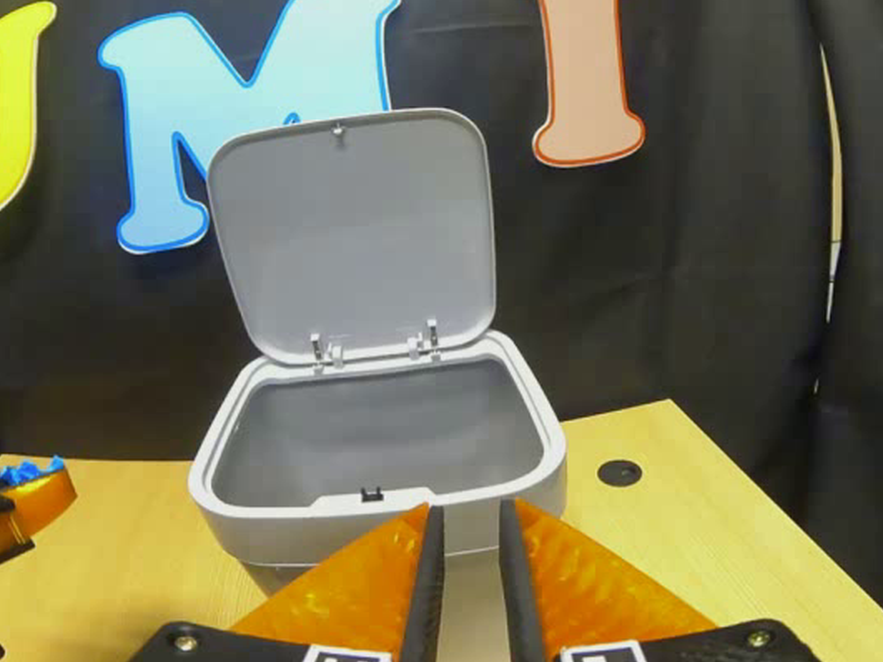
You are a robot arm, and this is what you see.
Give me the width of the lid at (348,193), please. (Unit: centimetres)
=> 19
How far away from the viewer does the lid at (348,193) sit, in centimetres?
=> 34
